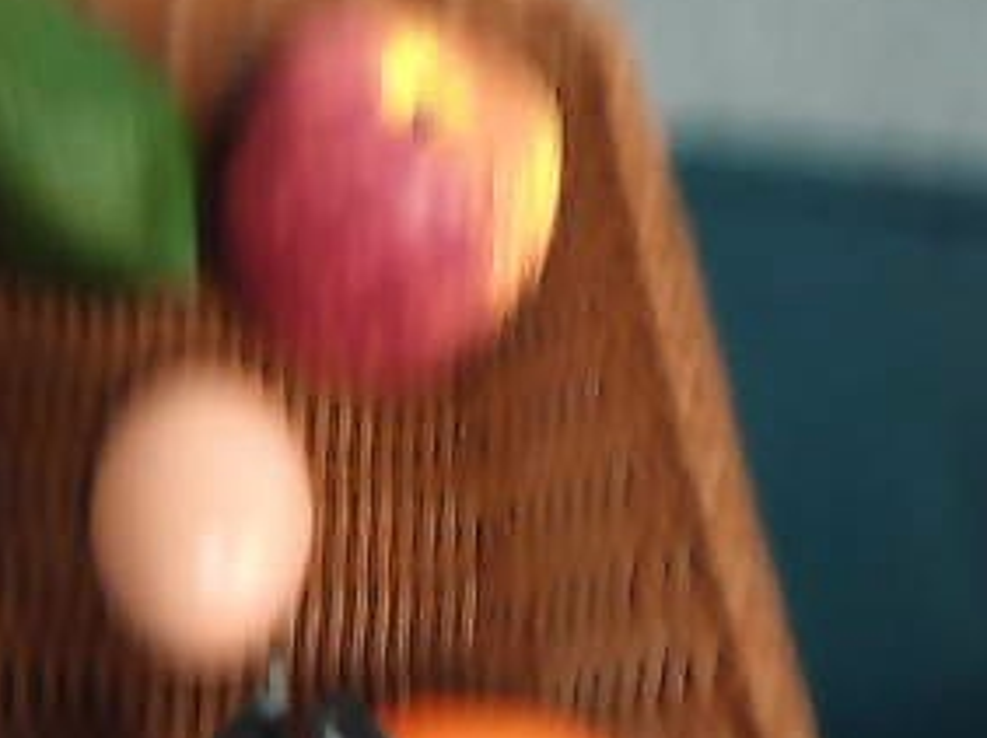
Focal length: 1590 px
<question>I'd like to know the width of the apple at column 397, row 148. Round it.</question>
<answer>7 cm</answer>
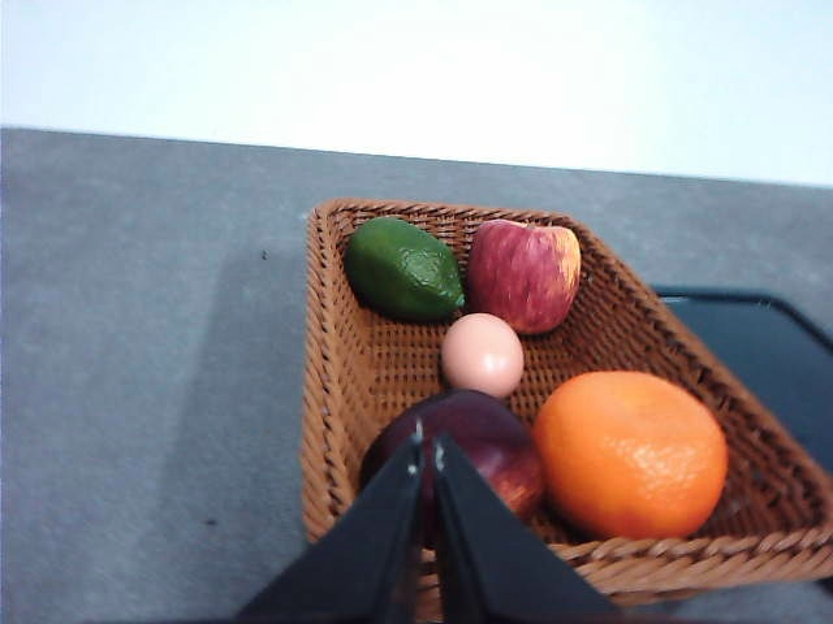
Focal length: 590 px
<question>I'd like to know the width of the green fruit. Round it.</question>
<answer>6 cm</answer>
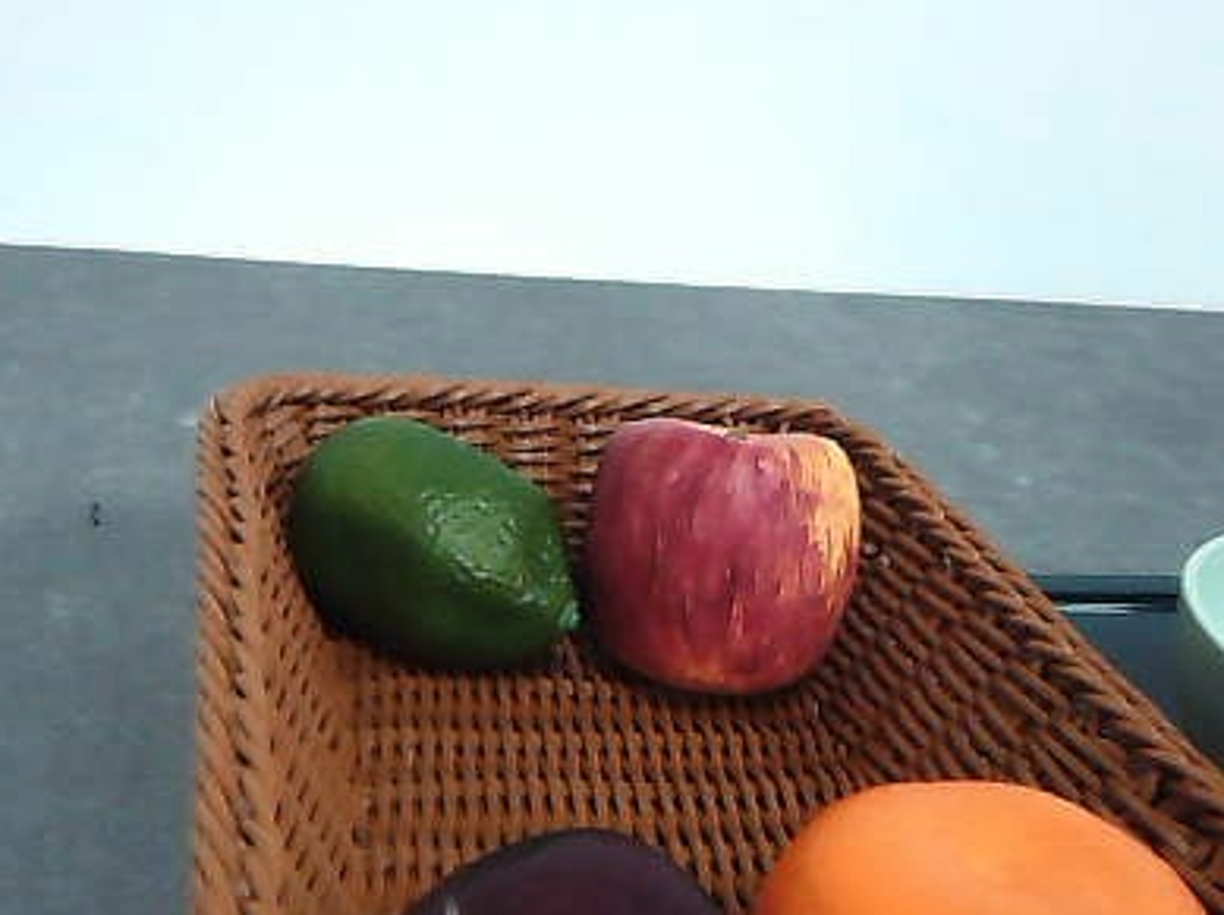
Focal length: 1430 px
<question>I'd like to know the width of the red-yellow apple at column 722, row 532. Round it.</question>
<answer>7 cm</answer>
